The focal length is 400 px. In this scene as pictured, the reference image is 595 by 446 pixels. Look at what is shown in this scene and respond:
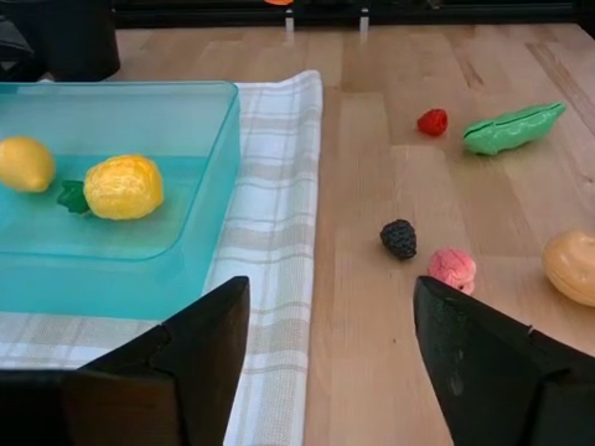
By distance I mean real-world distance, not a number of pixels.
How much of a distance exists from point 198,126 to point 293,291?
0.583 feet

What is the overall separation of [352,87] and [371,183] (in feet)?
0.558

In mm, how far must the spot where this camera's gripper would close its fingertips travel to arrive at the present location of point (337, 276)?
156

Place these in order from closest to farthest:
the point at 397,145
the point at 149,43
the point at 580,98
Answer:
the point at 397,145
the point at 580,98
the point at 149,43

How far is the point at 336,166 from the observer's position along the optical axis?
349 mm

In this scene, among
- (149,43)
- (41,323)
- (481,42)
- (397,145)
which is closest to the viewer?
(41,323)

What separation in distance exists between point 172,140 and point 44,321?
0.180 meters

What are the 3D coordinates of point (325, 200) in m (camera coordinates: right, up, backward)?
(0.022, 0.018, -0.318)

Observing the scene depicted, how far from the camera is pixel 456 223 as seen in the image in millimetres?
295

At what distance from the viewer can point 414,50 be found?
516mm

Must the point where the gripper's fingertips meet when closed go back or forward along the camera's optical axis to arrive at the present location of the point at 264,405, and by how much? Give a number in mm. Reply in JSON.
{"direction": "forward", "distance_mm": 96}

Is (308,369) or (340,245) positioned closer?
(308,369)

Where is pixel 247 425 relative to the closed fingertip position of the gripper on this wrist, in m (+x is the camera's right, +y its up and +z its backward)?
(-0.035, -0.081, -0.090)

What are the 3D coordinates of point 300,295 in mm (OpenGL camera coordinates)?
(2, -44, -245)

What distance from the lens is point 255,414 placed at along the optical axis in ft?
0.665

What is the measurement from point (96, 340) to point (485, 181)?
30.7 centimetres

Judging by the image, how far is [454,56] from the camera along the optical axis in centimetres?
49.9

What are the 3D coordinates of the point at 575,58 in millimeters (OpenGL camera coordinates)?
(339, 200, -485)

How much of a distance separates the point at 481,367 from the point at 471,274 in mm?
181

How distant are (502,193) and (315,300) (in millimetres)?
179

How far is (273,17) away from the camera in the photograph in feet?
1.940

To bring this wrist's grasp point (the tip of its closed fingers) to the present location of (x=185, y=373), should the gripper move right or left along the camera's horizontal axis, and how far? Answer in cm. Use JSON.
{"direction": "left", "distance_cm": 2.8}

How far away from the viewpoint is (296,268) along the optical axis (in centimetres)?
26.0

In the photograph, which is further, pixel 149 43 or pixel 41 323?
pixel 149 43

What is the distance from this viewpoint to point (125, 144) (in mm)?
364

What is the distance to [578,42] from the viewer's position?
518 mm

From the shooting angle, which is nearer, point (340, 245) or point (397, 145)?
point (340, 245)
